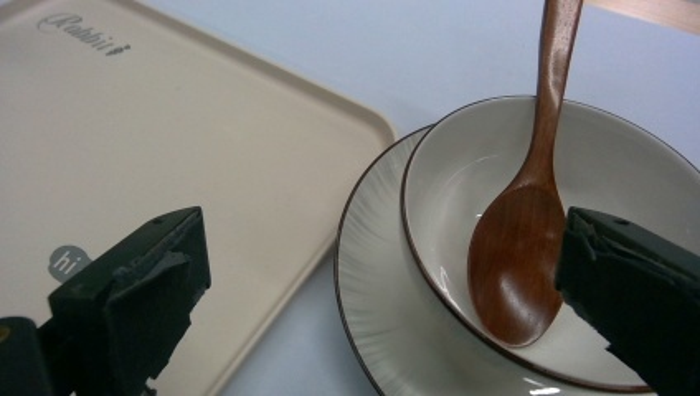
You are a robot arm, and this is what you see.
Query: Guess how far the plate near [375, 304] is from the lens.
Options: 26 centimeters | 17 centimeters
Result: 17 centimeters
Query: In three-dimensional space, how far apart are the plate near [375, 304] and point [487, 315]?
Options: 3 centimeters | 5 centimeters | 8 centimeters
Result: 5 centimeters
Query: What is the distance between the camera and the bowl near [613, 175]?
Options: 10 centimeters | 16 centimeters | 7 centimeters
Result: 16 centimeters
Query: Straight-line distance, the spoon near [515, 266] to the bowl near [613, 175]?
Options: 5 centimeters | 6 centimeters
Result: 6 centimeters
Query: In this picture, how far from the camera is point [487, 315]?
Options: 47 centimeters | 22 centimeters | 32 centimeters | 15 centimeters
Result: 15 centimeters
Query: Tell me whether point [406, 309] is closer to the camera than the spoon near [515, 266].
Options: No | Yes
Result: No
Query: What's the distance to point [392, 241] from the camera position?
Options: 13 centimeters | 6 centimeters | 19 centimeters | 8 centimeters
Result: 19 centimeters
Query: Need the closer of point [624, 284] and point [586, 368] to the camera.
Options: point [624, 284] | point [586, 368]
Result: point [624, 284]
